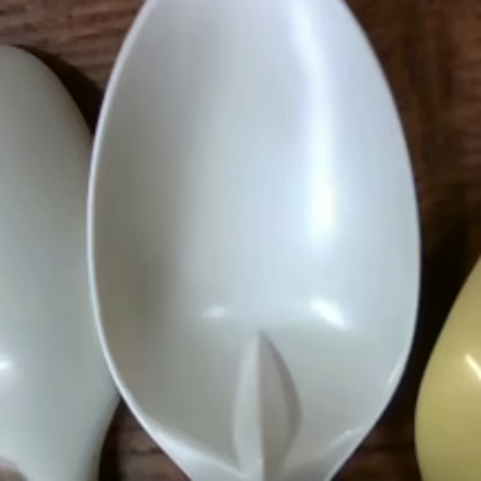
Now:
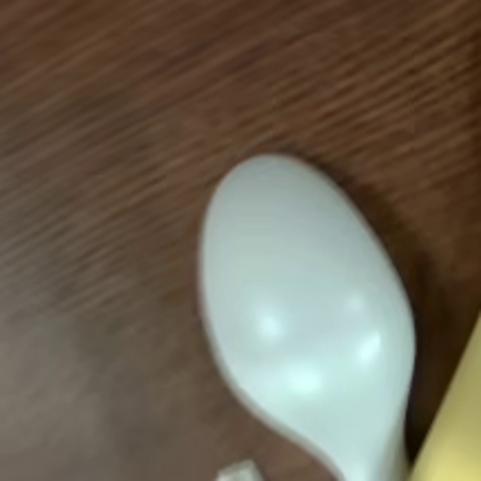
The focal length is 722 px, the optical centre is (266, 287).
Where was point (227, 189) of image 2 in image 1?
out of view
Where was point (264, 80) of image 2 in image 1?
out of view
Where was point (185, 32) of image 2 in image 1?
out of view
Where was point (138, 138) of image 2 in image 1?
out of view
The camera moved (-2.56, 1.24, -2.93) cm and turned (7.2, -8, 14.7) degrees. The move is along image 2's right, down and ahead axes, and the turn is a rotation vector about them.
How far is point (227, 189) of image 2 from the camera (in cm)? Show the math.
Match in image 1: out of view, so can't triangulate
Depth: about 12.9 cm
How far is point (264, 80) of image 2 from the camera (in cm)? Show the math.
Match in image 1: out of view, so can't triangulate
Depth: about 12.7 cm
